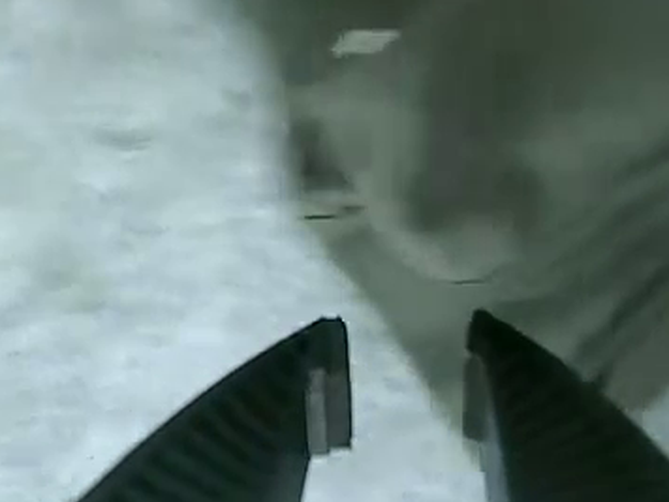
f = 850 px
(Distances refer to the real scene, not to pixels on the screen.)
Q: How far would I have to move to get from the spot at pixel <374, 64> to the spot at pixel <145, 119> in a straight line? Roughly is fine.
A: approximately 0.04 metres
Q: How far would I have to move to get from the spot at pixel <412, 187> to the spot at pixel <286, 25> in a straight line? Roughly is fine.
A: approximately 0.04 metres
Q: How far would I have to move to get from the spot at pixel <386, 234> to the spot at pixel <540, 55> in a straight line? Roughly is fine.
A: approximately 0.05 metres
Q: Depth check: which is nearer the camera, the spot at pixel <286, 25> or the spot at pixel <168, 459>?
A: the spot at pixel <168, 459>
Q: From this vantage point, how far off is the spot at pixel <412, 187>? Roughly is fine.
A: approximately 0.16 metres
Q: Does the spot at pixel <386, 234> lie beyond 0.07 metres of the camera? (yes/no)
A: yes
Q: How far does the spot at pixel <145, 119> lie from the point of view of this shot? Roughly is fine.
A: approximately 0.16 metres
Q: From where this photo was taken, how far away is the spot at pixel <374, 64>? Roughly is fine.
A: approximately 0.15 metres
